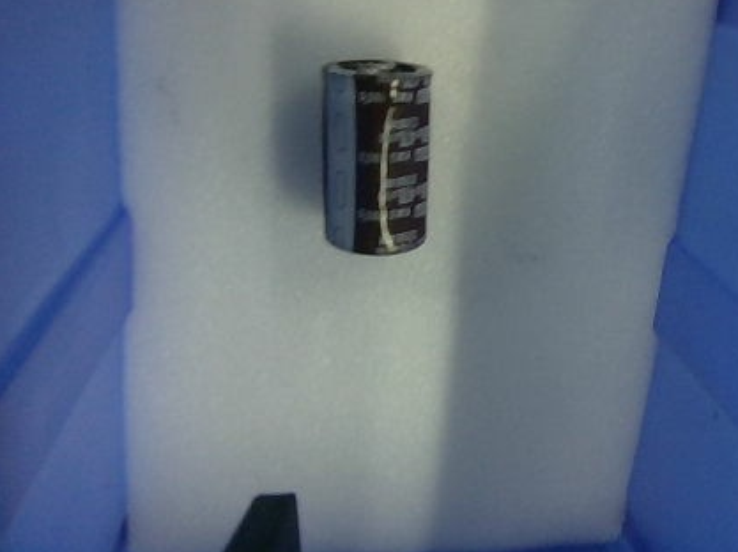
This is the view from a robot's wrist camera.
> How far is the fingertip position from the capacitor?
11.6 centimeters
